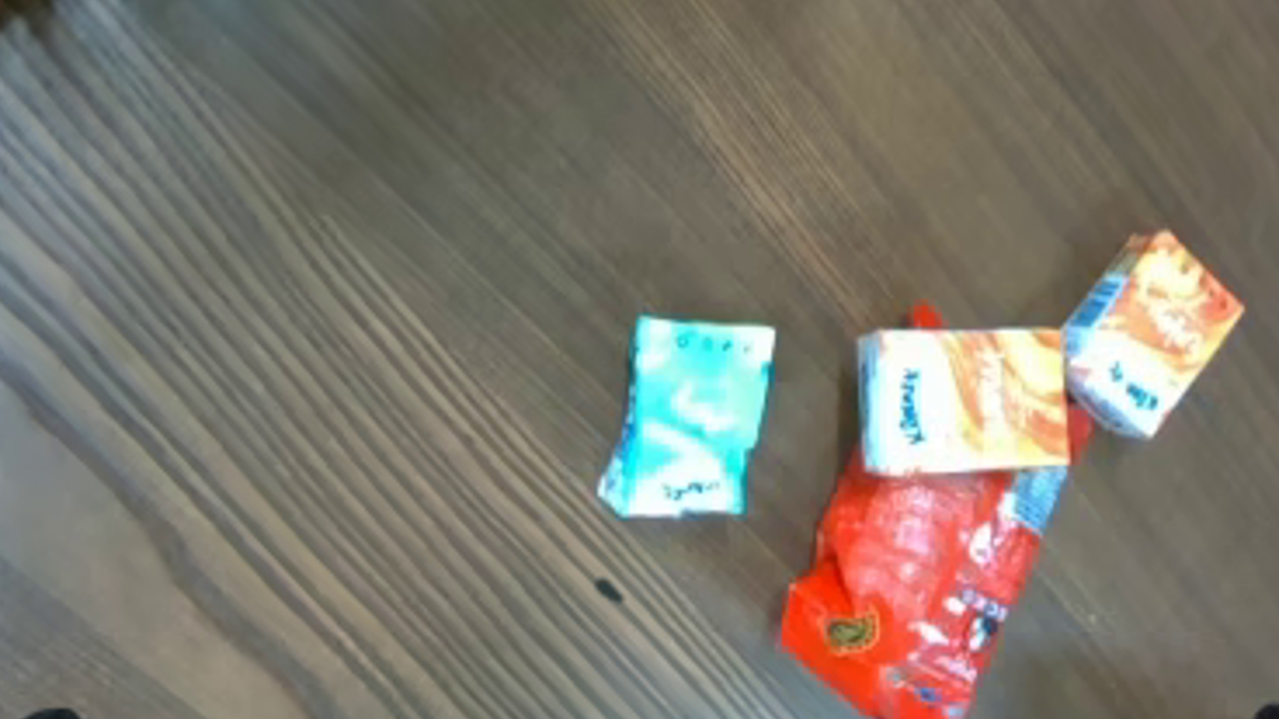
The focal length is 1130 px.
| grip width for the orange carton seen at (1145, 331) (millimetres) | 76 |
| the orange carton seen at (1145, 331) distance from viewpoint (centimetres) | 46.7 |
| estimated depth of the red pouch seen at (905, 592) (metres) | 0.432 |
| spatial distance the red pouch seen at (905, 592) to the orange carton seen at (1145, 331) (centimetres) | 15.1 |
